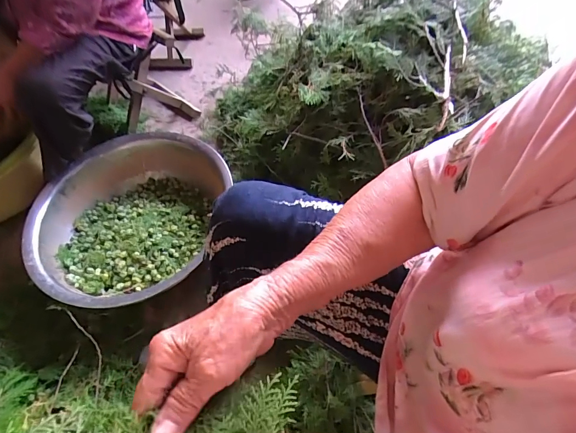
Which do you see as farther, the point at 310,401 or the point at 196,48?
the point at 196,48

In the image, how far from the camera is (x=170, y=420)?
0.229 m

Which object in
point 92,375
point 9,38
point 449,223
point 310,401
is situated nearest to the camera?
point 449,223

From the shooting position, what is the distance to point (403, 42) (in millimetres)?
696

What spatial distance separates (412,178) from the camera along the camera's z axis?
307 millimetres

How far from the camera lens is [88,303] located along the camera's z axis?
0.661 meters

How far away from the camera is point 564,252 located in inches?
8.10

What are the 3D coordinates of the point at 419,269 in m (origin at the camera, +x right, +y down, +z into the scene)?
(0.144, 0.058, 0.386)

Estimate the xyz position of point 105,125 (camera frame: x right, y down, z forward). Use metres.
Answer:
(-0.534, -0.266, 1.032)

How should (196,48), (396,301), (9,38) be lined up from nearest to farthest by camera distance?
(396,301), (9,38), (196,48)

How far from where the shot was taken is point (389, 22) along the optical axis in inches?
28.84

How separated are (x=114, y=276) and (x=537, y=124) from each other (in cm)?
79.0

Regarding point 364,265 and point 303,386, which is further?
point 303,386

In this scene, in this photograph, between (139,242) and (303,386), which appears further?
(139,242)

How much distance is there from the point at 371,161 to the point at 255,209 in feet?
1.050

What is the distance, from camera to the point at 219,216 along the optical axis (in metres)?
0.432

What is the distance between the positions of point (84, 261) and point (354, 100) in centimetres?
68.8

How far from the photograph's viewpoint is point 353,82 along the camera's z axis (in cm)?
69.9

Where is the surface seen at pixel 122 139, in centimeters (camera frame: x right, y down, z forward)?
(-40.9, -18.9, 86.9)

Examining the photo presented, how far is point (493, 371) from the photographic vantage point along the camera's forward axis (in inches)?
8.96

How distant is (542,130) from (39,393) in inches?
33.14

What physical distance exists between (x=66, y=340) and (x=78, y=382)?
102mm

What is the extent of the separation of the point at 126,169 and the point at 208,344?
79.7 centimetres
